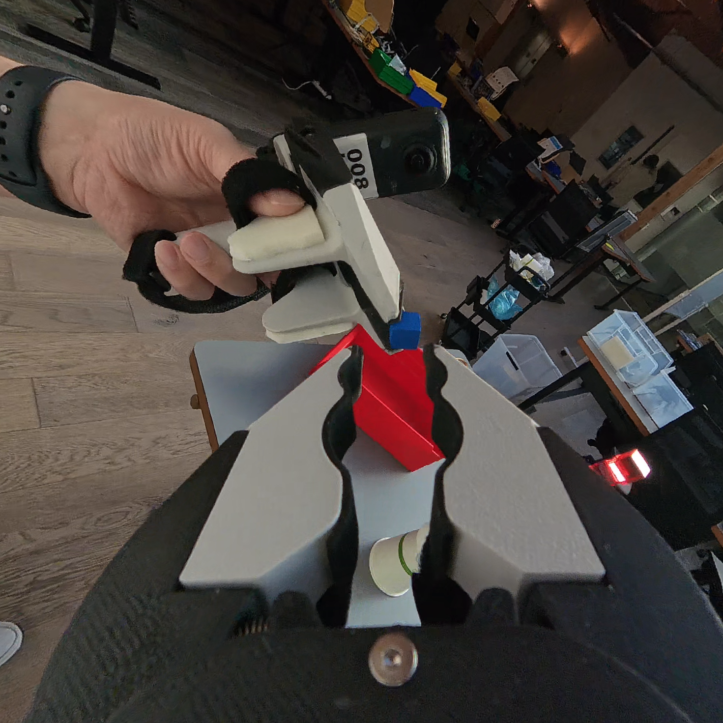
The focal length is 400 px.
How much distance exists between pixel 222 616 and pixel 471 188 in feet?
16.984

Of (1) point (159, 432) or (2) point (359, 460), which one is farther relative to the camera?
(1) point (159, 432)

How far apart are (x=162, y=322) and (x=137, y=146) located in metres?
1.536

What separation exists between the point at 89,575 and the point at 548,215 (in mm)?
4660

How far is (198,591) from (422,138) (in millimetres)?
252

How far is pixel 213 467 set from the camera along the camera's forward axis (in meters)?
0.086

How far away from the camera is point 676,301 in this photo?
10.039ft

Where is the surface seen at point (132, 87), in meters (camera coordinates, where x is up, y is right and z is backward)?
(1.487, -1.225, -2.395)

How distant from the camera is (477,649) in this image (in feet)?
0.157

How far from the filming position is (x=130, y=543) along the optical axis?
0.235 feet

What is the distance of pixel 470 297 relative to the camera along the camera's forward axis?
93.36 inches

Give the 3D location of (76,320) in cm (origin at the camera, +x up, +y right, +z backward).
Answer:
(13.1, -93.0, -143.0)

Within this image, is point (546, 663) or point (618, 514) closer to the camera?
point (546, 663)

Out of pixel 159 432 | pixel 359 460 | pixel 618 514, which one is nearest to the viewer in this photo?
pixel 618 514

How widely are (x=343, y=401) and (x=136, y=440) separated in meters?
1.391

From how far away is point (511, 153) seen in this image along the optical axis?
13.702 ft

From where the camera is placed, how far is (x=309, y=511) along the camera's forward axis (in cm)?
7.4

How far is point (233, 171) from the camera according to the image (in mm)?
174

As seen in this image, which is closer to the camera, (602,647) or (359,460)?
(602,647)

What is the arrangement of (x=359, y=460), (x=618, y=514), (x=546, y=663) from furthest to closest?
(x=359, y=460) > (x=618, y=514) > (x=546, y=663)

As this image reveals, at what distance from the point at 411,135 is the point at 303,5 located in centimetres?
576.6

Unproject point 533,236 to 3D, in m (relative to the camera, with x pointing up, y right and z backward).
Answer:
(1.386, 1.942, -4.331)

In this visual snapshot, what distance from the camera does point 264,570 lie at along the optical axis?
0.212ft
